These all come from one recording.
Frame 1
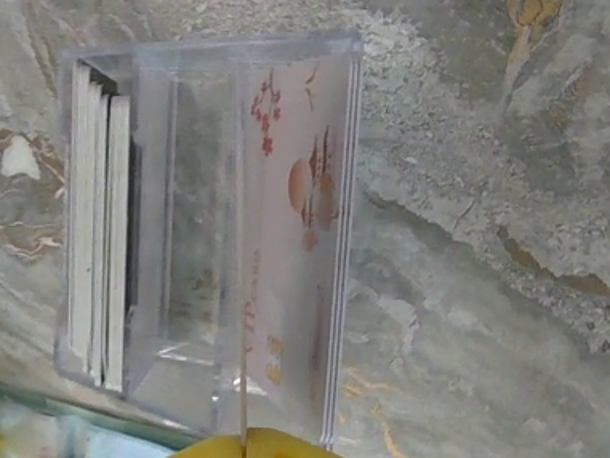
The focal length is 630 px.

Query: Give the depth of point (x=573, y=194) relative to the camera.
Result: 182 millimeters
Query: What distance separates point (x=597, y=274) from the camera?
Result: 182 millimeters
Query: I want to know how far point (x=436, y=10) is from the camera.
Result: 189 millimeters
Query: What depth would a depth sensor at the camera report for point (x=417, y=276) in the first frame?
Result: 199 millimeters
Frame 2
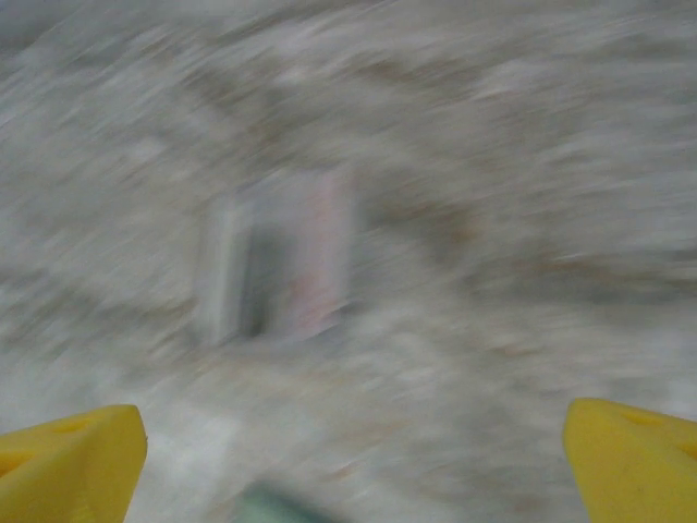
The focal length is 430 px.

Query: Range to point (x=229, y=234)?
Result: 330 millimeters
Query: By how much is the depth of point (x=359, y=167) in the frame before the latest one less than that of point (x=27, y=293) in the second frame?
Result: 165 millimeters
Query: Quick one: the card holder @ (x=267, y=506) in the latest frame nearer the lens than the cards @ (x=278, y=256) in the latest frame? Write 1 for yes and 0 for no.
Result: 1
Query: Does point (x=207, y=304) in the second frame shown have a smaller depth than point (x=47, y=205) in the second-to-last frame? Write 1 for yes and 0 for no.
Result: 0
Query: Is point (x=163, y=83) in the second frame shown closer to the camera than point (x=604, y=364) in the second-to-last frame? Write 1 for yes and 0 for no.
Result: 0
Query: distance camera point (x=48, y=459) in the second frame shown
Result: 69 millimeters
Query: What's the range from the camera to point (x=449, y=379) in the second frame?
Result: 251 millimeters
